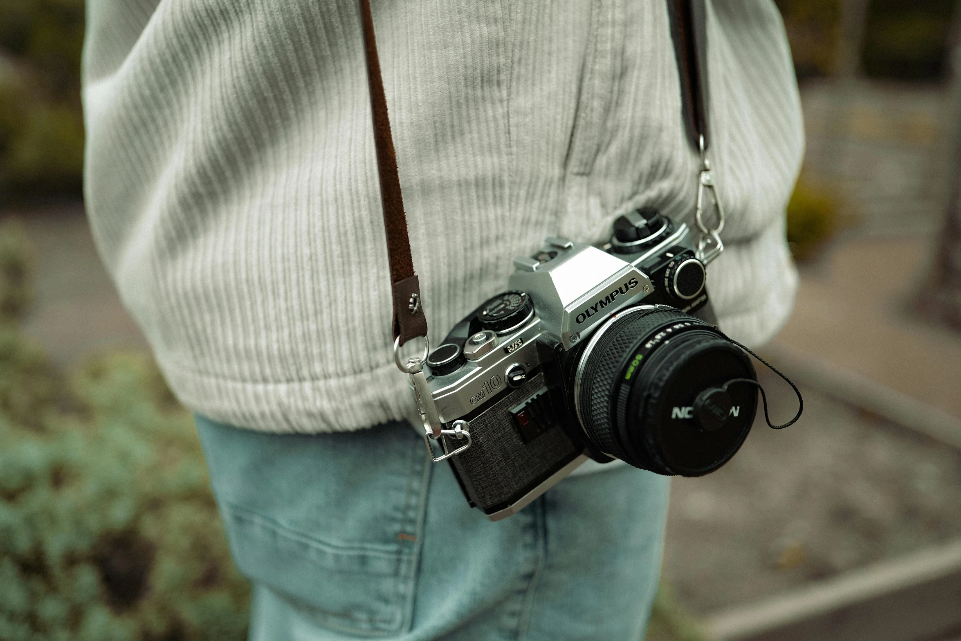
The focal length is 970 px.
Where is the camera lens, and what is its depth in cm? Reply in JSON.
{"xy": [664, 392], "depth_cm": 34.8}
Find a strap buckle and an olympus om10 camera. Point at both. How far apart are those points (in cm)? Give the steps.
Strap buckle: at (707, 234), depth ≈ 41.5 cm
Olympus om10 camera: at (592, 369), depth ≈ 37.2 cm
Offset across the image ≈ 7.8 cm
Depth offset = 41.5 − 37.2 = 4.3 cm
Straight-line distance = √(offset across the image² + depth offset²) = √(7.8² + 4.3²) = 8.9 cm
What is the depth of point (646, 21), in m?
0.39
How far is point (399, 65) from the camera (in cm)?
37.6
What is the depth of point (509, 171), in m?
0.39
